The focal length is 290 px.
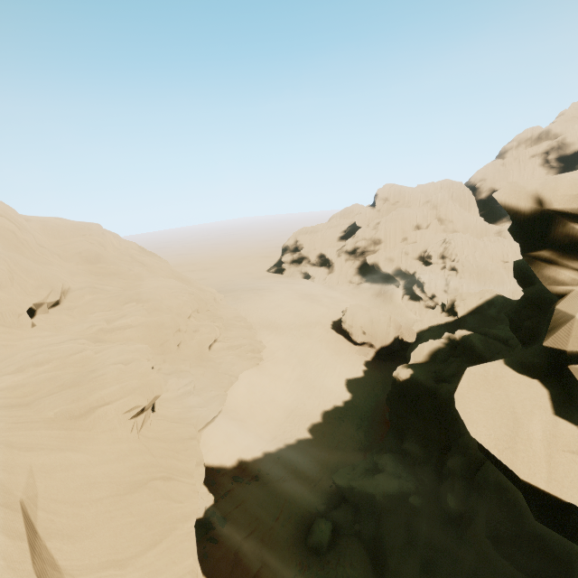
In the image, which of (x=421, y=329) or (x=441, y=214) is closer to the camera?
(x=421, y=329)

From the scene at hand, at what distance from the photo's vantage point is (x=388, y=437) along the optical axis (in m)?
21.7

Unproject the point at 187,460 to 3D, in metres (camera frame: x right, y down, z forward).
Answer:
(-5.96, 10.04, 16.95)

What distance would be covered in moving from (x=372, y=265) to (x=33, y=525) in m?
76.5

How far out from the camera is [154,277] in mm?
32125

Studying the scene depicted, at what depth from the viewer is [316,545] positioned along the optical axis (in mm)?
16516

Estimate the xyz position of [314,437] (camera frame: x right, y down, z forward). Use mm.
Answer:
(2506, 14466, 28141)

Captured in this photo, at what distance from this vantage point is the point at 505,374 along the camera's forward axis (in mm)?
5027

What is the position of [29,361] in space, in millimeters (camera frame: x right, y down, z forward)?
(-12929, 3620, 14391)

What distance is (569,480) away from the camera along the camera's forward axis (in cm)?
373

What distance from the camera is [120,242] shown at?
1339 inches

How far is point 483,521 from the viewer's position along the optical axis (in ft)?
45.3

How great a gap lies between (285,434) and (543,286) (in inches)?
1026

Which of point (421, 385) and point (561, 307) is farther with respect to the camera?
point (421, 385)

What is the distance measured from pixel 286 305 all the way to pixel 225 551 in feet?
138

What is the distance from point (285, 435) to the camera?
28.0 m

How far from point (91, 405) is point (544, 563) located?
18.5 meters

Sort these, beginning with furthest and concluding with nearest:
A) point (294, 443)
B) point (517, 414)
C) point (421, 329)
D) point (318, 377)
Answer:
point (318, 377) → point (421, 329) → point (294, 443) → point (517, 414)

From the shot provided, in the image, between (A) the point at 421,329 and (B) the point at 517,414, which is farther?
(A) the point at 421,329

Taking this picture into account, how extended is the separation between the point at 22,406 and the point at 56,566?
697 centimetres

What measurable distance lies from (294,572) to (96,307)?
21.7 metres

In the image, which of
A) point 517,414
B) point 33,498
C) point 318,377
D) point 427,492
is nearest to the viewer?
point 517,414

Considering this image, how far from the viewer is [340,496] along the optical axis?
20000 millimetres
